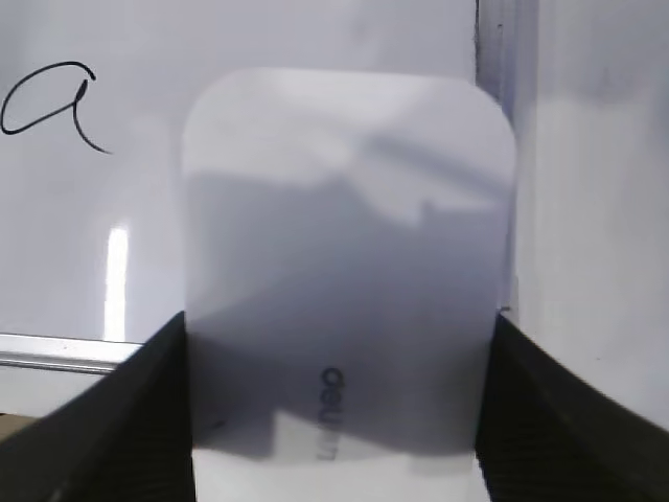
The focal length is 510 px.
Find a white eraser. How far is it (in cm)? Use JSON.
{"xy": [345, 241], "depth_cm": 9.9}
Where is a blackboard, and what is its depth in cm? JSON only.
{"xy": [104, 209], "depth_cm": 29.2}
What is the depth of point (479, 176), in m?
0.096
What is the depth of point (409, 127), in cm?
9.5
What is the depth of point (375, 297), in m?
0.101
